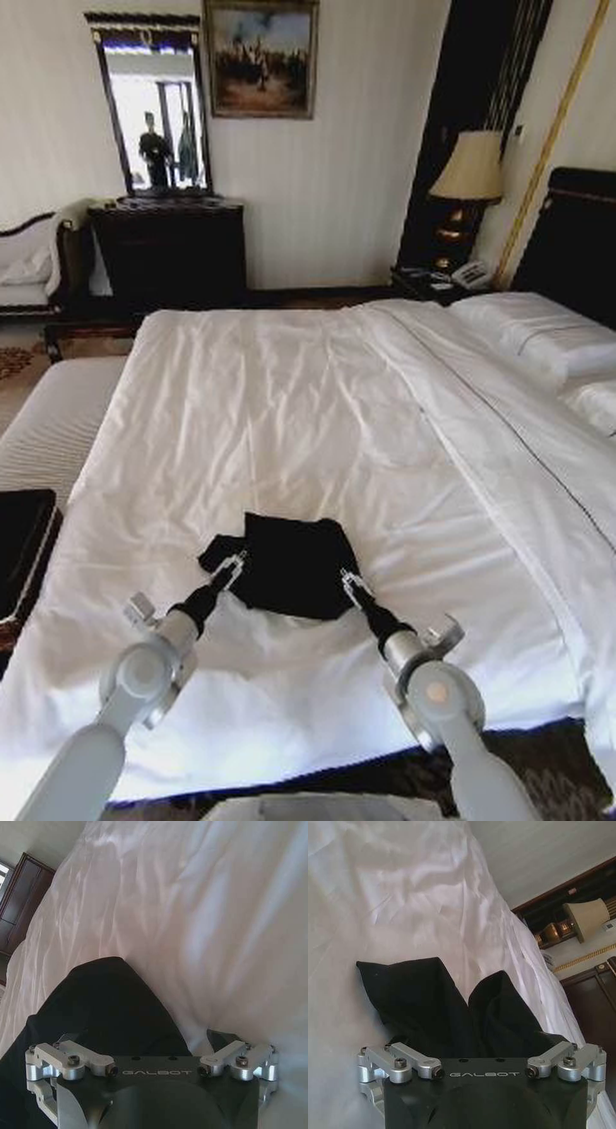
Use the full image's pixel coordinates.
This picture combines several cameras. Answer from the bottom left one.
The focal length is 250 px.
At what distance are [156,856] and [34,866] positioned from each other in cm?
275.9

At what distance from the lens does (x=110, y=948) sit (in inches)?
14.83

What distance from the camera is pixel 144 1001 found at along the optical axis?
244 millimetres

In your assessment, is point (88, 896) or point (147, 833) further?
point (88, 896)

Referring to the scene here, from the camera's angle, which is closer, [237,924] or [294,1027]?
[294,1027]

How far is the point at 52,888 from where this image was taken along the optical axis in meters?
1.305

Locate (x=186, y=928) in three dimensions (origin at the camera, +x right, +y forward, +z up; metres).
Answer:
(0.032, 0.258, 0.047)

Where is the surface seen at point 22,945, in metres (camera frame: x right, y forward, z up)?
(-0.771, 1.425, 0.176)

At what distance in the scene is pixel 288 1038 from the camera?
0.519ft

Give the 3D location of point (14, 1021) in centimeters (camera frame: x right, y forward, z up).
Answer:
(-42.1, 72.7, -14.1)

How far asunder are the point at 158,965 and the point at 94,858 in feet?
1.855

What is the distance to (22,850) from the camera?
9.481 feet

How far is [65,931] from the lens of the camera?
62.5cm

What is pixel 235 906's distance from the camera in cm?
22.2

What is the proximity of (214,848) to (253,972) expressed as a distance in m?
0.151

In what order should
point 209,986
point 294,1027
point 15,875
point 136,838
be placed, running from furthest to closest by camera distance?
point 15,875, point 136,838, point 209,986, point 294,1027

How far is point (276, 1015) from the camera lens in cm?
16.7

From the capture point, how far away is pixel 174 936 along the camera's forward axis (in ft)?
0.875

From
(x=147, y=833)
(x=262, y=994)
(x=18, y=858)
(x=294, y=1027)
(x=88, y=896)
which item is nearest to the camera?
(x=294, y=1027)

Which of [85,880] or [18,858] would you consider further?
[18,858]

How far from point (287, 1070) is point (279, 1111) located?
0.024m

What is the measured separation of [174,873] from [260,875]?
120 millimetres

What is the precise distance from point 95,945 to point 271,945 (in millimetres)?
309
